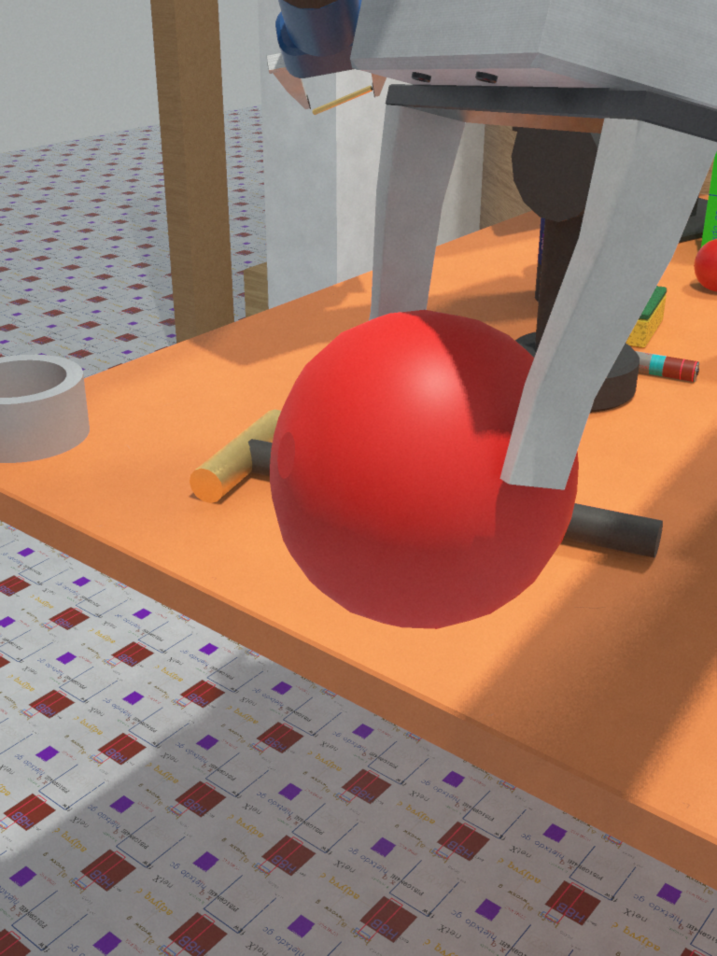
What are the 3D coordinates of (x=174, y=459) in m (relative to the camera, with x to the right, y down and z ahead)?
(-0.140, -0.014, 0.849)

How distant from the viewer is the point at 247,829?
1.563 m

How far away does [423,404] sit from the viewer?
0.256 metres

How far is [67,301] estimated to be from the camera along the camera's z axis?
11.746ft

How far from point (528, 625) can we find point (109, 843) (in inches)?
42.09

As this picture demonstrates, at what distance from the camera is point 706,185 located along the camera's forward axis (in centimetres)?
239.1

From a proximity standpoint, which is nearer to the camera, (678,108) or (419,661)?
(678,108)

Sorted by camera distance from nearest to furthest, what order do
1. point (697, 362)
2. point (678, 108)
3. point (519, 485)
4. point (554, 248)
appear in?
1. point (678, 108)
2. point (519, 485)
3. point (554, 248)
4. point (697, 362)

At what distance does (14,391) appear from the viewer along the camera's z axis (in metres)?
0.909

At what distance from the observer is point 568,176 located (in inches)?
33.44

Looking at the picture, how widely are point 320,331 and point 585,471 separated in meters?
0.363

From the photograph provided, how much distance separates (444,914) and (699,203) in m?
0.995

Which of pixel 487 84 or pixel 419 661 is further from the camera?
pixel 419 661

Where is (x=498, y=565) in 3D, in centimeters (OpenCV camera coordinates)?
(3.3, 2.1, 26.4)

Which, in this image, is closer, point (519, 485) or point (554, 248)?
point (519, 485)

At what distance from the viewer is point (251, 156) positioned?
18.222ft

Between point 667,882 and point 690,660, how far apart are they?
0.981 metres

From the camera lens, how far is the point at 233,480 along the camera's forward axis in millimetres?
792

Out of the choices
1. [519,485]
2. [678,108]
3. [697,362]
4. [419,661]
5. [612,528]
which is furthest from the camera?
[697,362]

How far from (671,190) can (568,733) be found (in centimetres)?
39.9

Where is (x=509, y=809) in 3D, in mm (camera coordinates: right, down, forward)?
(215, 473, 1598)

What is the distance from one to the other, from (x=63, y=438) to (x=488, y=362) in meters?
0.643

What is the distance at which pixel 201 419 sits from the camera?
91.4 cm
